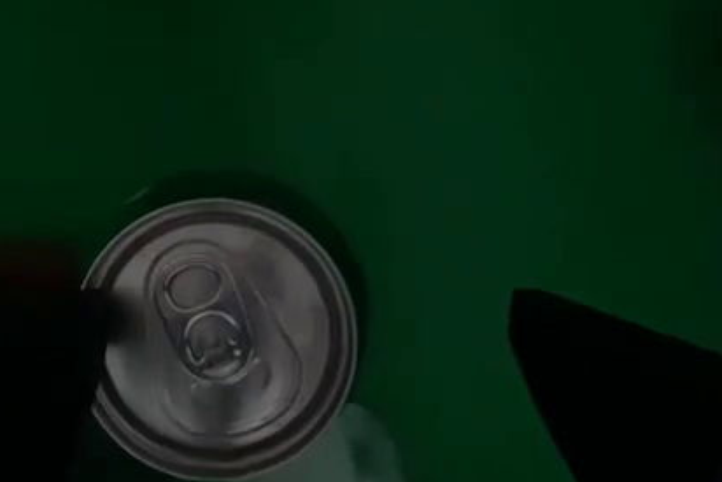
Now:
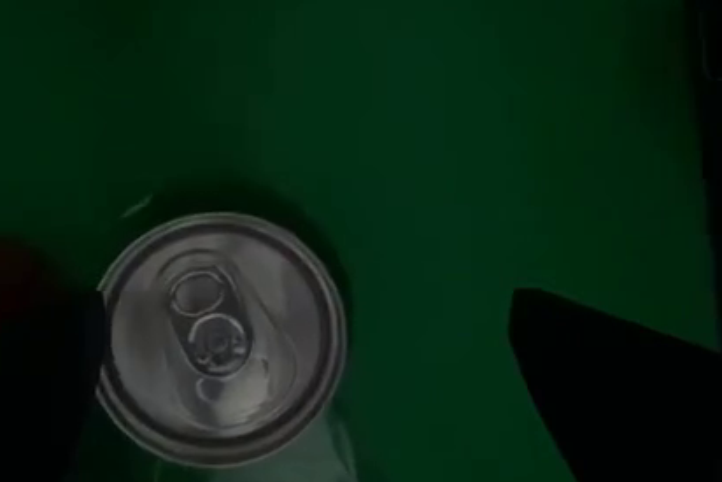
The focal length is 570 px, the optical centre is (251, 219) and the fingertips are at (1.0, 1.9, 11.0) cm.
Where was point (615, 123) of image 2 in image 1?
[668, 124]
